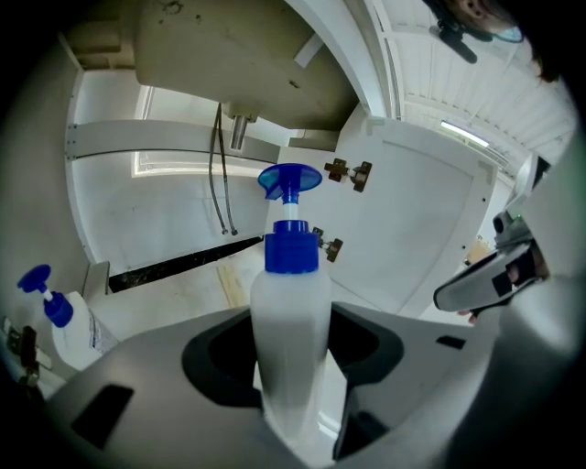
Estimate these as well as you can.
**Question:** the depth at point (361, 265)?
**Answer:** ~294 millimeters.

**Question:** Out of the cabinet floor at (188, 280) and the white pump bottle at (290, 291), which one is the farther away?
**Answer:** The cabinet floor.

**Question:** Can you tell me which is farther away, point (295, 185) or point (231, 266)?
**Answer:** Point (231, 266).

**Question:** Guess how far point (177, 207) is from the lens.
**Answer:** ~405 millimeters.

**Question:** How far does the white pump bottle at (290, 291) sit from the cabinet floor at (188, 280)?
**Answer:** ~347 millimeters.

